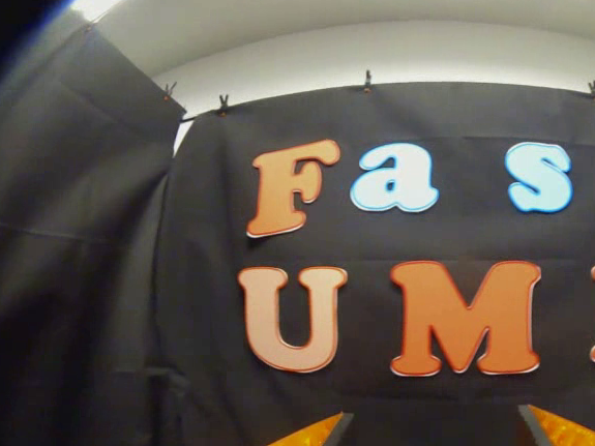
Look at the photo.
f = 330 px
**Question:** Depth of point (238, 324) from the viewer? Give it in cm. No need to be exact.
**Answer:** About 89 cm.

**Question:** In this picture, how far from the camera is point (498, 329)? Give it in cm. No need to be exact.
**Answer:** About 63 cm.

**Question:** Estimate how far from the lens point (251, 295) is. Give it in cm. No need to be exact.
**Answer:** About 89 cm.

**Question:** What distance separates point (375, 373) from the camera? Give it in cm. No need to be exact.
**Answer:** About 71 cm.

**Question:** How far is point (476, 307) from where the picture was taken? Give it in cm. No need to be exact.
**Answer:** About 66 cm.

**Question:** Check whether the distance from the camera to point (592, 373) is below 20 cm. Write 1 for yes and 0 for no.
**Answer:** 0

**Question:** Say the depth of point (506, 256). Give it in cm. No need to be exact.
**Answer:** About 67 cm.

**Question:** Point (375, 373) and point (238, 324): distance? Give it in cm. No need to be exact.
**Answer:** About 40 cm.

